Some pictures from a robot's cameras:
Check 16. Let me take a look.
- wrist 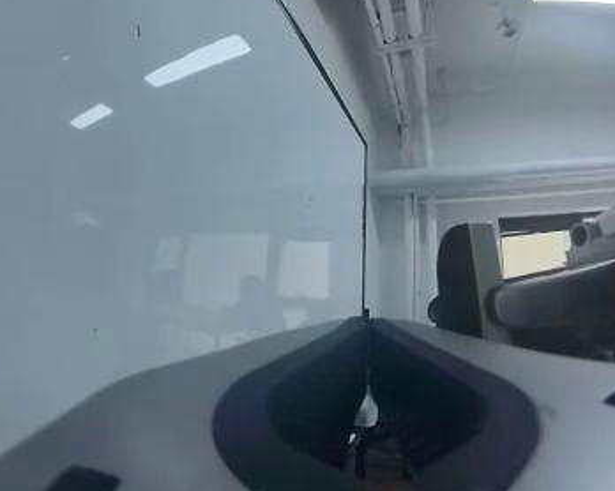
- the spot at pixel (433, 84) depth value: 2.3 m
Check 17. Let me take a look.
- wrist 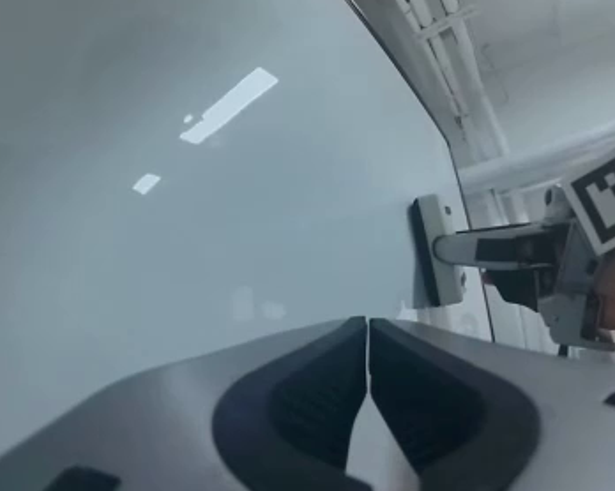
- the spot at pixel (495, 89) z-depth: 1.8 m
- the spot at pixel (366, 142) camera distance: 0.2 m
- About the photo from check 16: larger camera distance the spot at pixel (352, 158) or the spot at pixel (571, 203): the spot at pixel (571, 203)
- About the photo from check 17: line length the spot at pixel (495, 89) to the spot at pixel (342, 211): 2.7 m
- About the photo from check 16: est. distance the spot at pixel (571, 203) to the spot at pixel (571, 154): 0.5 m
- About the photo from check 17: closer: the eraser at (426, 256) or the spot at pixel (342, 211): the spot at pixel (342, 211)
